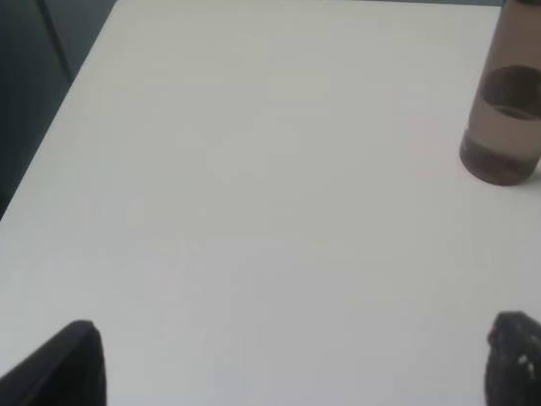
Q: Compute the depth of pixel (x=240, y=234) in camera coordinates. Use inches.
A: 17.9 in
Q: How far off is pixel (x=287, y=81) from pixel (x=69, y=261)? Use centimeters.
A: 26.5 cm
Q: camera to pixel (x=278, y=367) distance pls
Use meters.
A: 0.386 m
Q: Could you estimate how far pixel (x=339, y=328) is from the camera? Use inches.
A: 15.9 in
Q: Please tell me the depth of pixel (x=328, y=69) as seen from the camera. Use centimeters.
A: 58.2 cm
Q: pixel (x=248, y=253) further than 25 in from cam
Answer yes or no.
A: No
